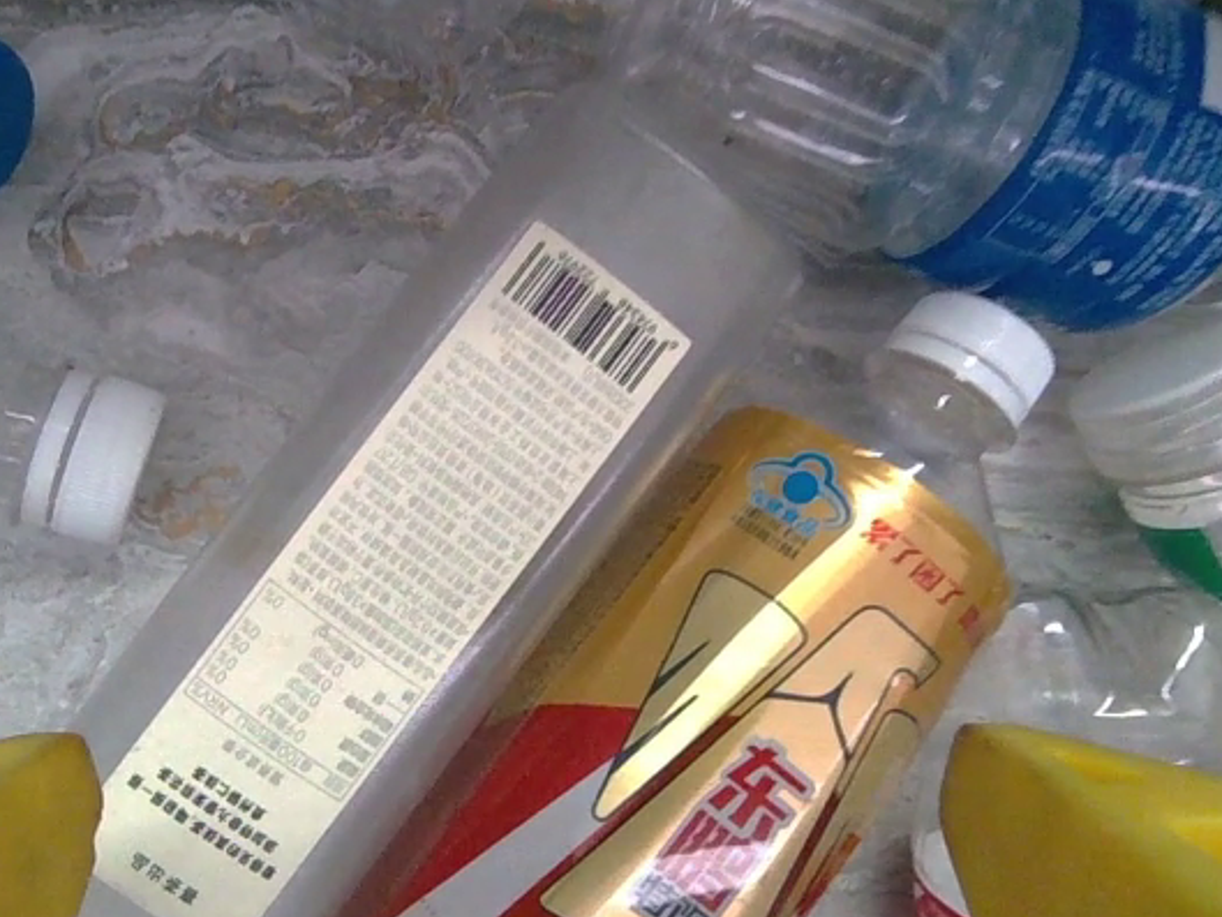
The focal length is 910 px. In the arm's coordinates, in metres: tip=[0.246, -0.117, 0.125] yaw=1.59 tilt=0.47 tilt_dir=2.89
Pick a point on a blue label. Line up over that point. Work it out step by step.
Blue label: pixel (1105, 229)
Where the gripper would land: (472, 660)
Gap right in the picture ≈ 0.114 m
Gap up in the picture ≈ 0.073 m
Picture right, in the arm's axes = (cos(yaw), sin(yaw)) = (cos(1.59), sin(1.59)) = (-0.019, 1.000)
Picture up, in the arm's axes = (-sin(yaw), cos(yaw)) = (-1.000, -0.019)
Move = gap right × picture right + gap up × picture up = 0.114 × (-0.019, 1.000) + 0.073 × (-1.000, -0.019) = (-0.075, 0.113) m
Goal = tip + move = (0.246, -0.117) + (-0.075, 0.113) = (0.171, -0.004) m
Distance to move = √((-0.075)² + 0.113²) = 0.136 m
Lined up to begin with (within 0.02 m)? 0.136 ≥ 0.02, so no
